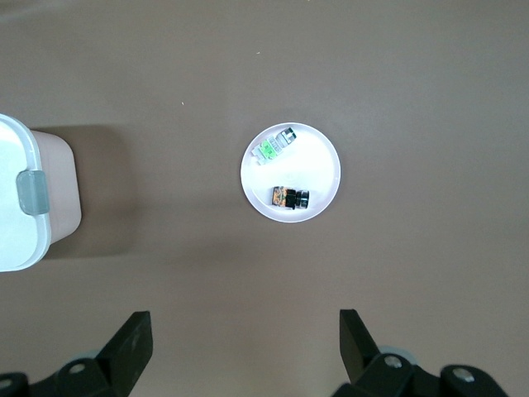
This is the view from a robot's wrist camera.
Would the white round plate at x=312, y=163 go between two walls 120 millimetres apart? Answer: No.
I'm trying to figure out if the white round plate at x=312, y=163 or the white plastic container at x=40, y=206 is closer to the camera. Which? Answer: The white plastic container.
